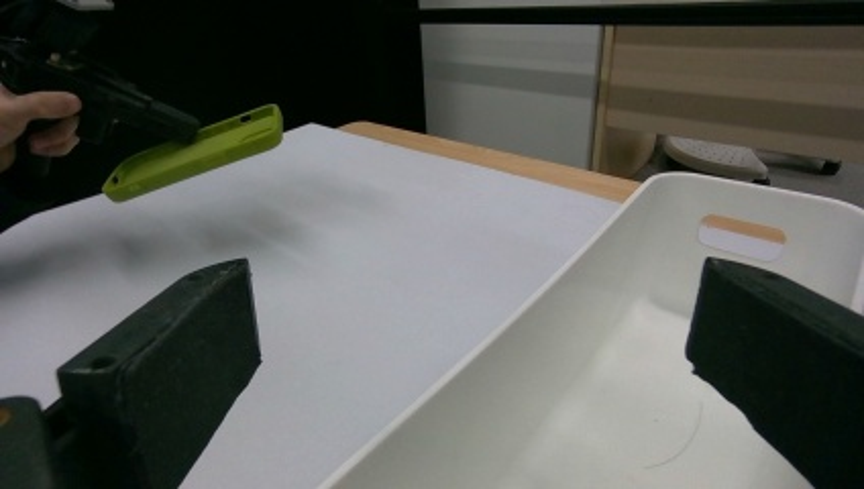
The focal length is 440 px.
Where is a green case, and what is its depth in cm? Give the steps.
Location: (241, 137)
Endpoints: (101, 187), (281, 122)
Apparent span = √((281 − 101)² + (187 − 122)²) = 191 px
Physical span ≈ 15.5 cm
Distance = focal length × physical span / apparent span = 440 × 15.5 / 191 = 35.7 cm
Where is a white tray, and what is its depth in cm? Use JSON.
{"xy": [573, 406], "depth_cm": 23.6}
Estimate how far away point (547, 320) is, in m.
0.187
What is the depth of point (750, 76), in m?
1.140
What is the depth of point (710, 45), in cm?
117.5
